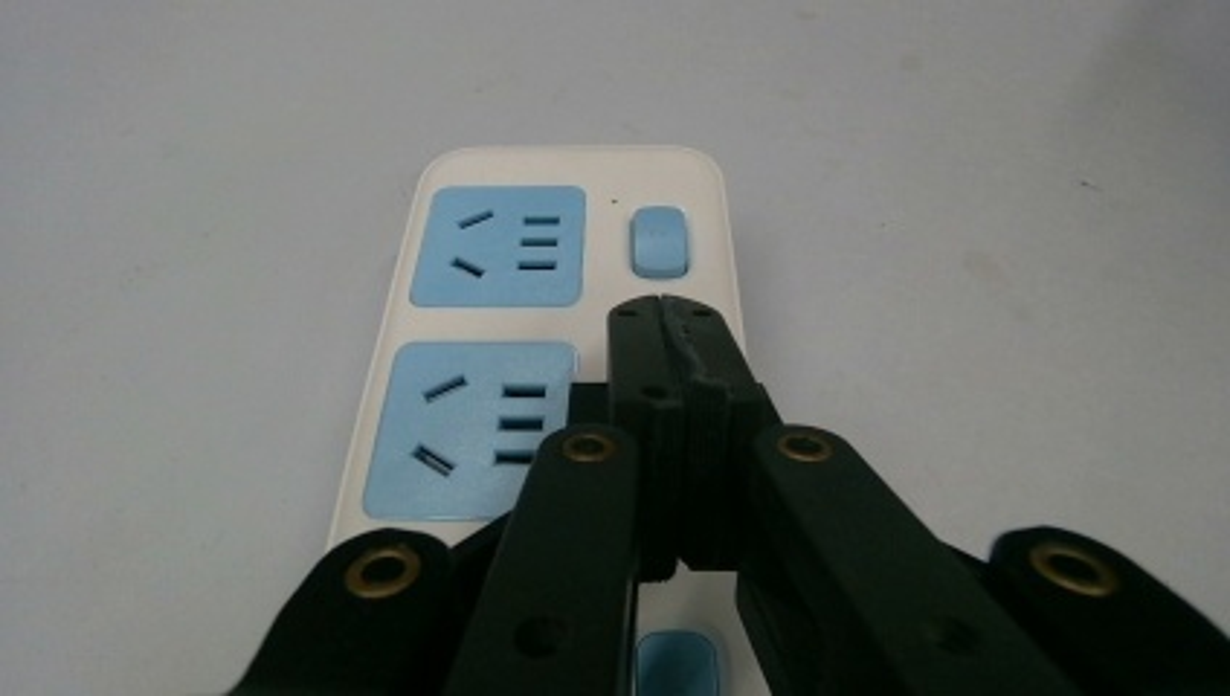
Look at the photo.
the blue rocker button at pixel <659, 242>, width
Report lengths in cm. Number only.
1.1
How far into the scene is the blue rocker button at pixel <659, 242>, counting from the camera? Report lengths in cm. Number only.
12.8
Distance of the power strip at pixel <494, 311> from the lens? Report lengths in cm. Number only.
12.2
